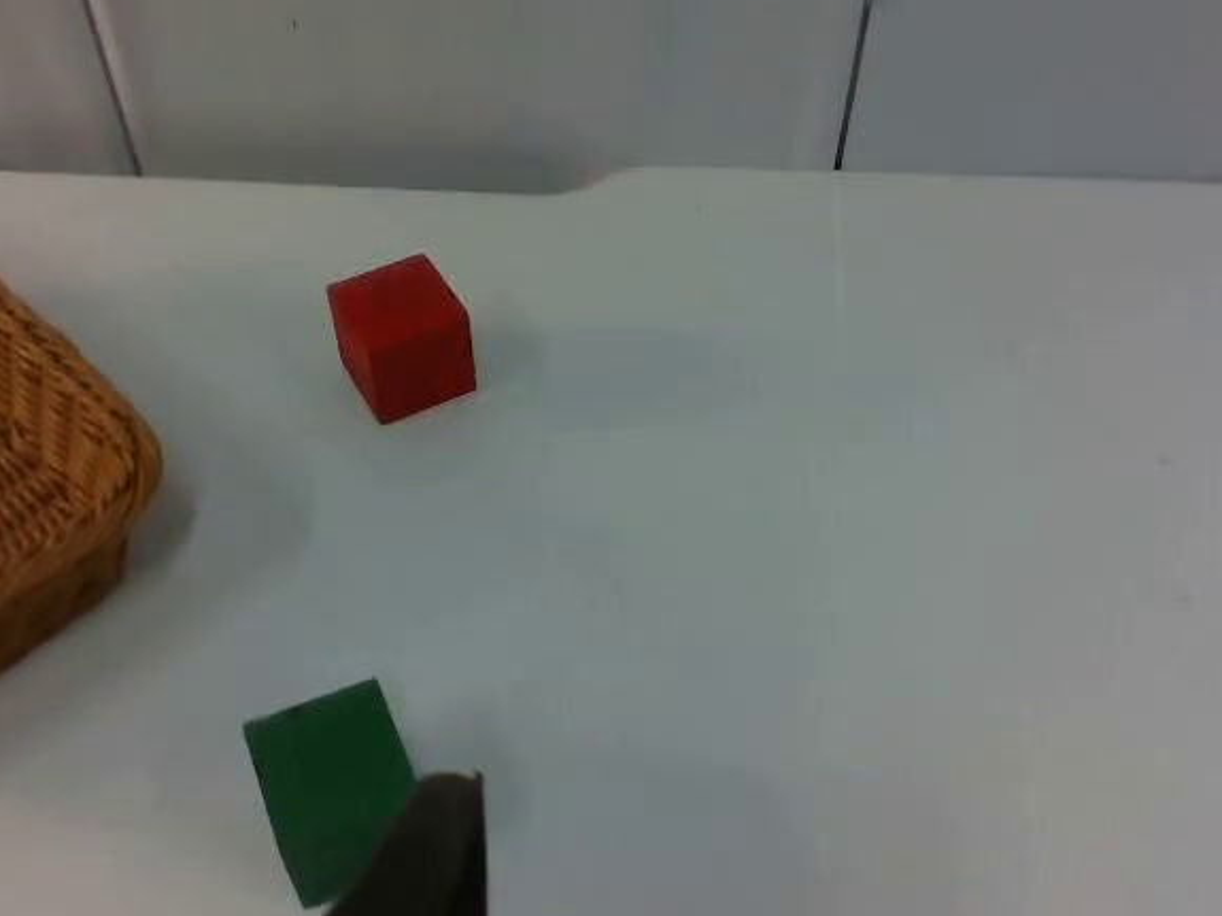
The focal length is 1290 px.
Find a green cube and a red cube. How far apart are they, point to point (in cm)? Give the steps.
Green cube: at (326, 789), depth ~ 42.5 cm
Red cube: at (402, 334), depth ~ 56.1 cm
Gap in the image plane ~ 16.8 cm
Depth gap = 56.1 - 42.5 = 13.6 cm
Distance = sqrt(gap in the image plane**2 + depth gap**2) = sqrt(16.8**2 + 13.6**2) = 21.6 cm
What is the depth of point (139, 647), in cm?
52.0
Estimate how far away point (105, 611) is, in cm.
53.2
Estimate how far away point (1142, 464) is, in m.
0.566
